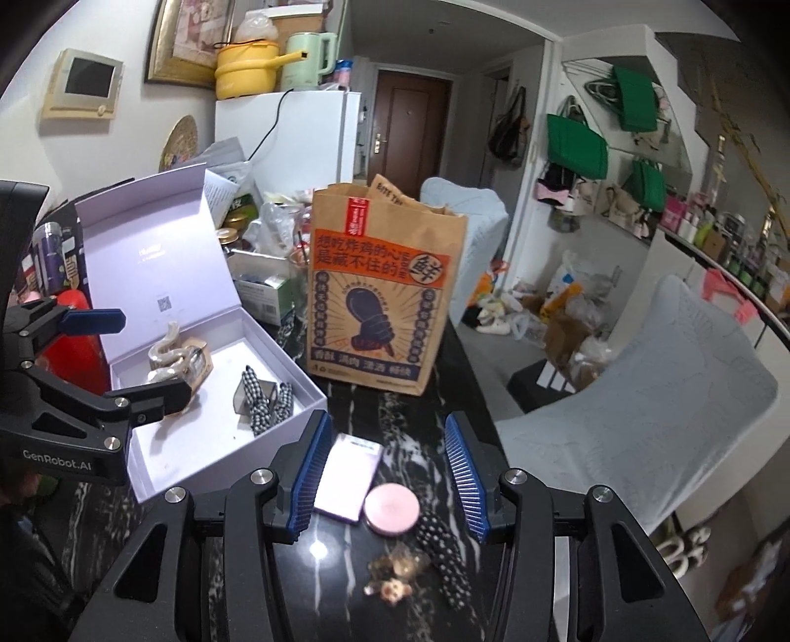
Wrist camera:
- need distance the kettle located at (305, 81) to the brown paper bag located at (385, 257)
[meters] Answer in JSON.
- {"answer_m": 0.933}
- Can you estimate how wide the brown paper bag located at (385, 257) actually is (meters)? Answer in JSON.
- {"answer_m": 0.151}
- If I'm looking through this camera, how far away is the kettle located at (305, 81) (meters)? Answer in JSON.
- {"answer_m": 0.723}
